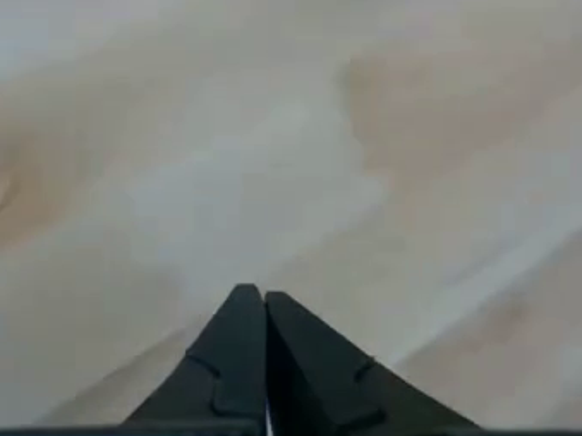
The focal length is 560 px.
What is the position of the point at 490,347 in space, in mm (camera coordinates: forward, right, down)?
(190, 64, 42)

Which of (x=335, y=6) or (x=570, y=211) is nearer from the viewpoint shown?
(x=335, y=6)

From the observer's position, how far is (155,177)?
15.4cm

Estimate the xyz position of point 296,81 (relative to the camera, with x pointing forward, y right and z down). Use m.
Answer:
(0.169, 0.001, -0.041)

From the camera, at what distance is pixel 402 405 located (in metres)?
0.065

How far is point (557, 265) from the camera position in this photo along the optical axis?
0.654 ft

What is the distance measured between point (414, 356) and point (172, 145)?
100mm

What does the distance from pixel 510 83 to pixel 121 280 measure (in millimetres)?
142

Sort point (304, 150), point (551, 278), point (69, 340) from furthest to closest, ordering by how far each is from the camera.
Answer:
point (551, 278) → point (304, 150) → point (69, 340)

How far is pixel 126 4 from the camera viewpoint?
5.98 inches

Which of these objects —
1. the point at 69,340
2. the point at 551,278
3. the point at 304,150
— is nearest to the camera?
the point at 69,340

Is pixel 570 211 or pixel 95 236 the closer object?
pixel 95 236

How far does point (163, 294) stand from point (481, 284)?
0.103 meters

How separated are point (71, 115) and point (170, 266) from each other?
5.0cm

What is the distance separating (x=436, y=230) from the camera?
0.604 ft

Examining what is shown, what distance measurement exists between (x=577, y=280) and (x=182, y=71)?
149 millimetres

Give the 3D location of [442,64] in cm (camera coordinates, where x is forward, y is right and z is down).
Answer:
(18.6, 4.8, -4.9)

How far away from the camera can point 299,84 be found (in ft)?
0.555

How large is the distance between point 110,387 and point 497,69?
0.158 m

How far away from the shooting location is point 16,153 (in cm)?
14.2

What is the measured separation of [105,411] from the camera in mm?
149

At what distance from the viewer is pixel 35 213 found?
0.470 feet
